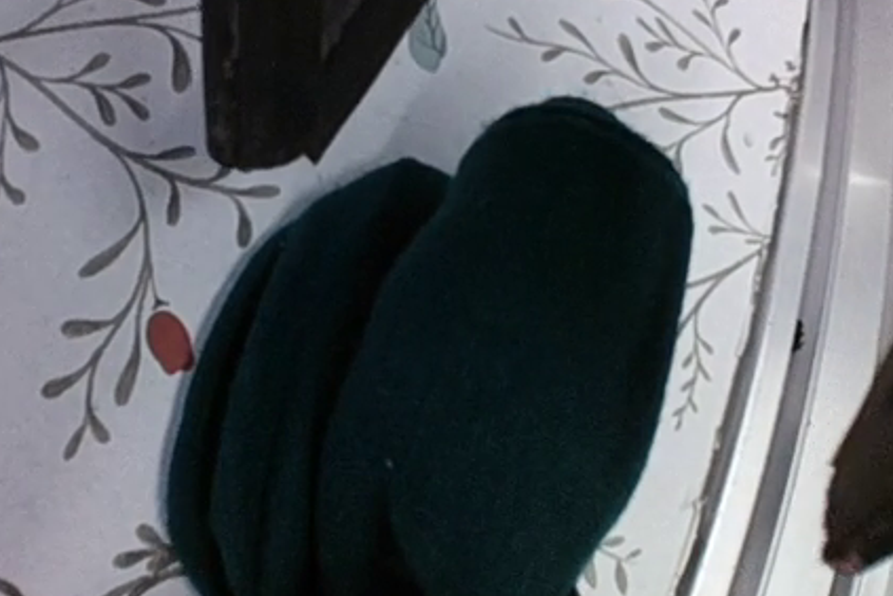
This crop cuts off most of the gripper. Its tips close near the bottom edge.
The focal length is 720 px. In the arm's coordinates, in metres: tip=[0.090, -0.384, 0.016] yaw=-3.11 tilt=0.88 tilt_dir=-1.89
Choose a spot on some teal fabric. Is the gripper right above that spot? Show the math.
Teal fabric: at (423, 406)
Spot straight below the gripper: (447, 580)
Gap right in the picture ≈ -0.015 m
Gap up in the picture ≈ 0.024 m
Picture right, in the arm's axes = (cos(yaw), sin(yaw)) = (cos(-3.11), sin(-3.11)) = (-1.000, -0.032)
Picture up, in the arm's axes = (-sin(yaw), cos(yaw)) = (0.032, -1.000)
Move = gap right × picture right + gap up × picture up = -0.015 × (-1.000, -0.032) + 0.024 × (0.032, -1.000) = (0.016, -0.024) m
Target = tip + move = (0.090, -0.384) + (0.016, -0.024) = (0.106, -0.408) m
Distance to move = √(0.016² + (-0.024)²) = 0.029 m
Lined up (within 0.02 m)? 0.029 ≥ 0.02, so no
